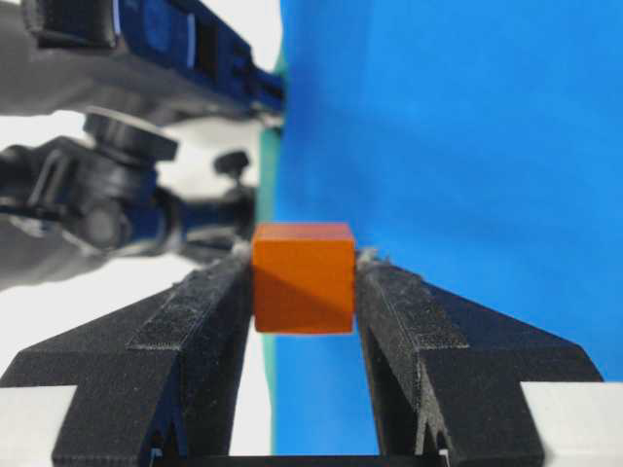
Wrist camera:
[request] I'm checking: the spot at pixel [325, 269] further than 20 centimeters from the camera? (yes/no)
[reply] no
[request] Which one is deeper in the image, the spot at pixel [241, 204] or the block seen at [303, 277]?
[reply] It's the spot at pixel [241, 204].
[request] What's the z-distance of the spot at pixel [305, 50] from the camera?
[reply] About 39.0 centimeters.
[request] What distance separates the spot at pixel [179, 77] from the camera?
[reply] The spot at pixel [179, 77] sits about 22.1 centimeters away.
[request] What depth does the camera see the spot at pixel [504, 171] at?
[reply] Somewhere near 37.6 centimeters.
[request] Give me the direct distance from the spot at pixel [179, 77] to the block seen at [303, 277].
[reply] Looks like 10.4 centimeters.
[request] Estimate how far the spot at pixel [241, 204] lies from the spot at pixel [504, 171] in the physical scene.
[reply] It's about 16.6 centimeters.
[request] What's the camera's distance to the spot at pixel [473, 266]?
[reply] The camera is 38.4 centimeters from the spot at pixel [473, 266].
